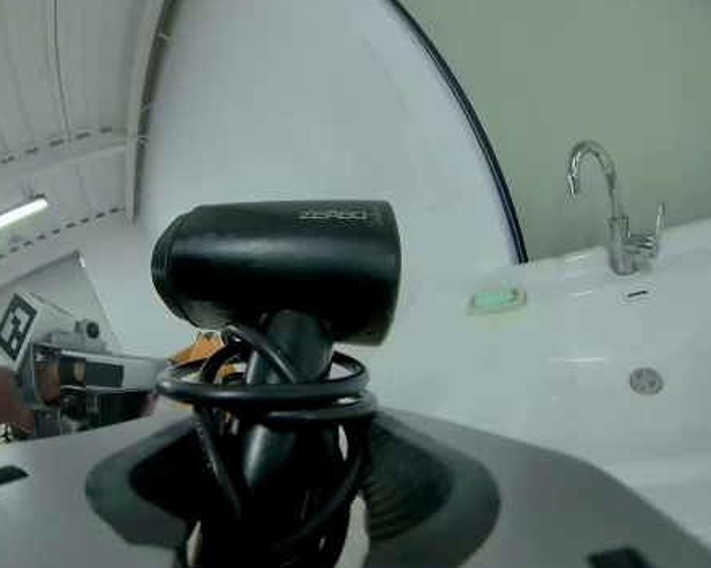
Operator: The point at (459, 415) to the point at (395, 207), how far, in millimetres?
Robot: 523
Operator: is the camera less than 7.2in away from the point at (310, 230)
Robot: Yes
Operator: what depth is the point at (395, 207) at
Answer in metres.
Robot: 0.681
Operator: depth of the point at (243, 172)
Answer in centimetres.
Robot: 96.1
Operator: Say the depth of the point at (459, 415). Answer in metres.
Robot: 0.387
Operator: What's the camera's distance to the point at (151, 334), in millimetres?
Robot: 2513
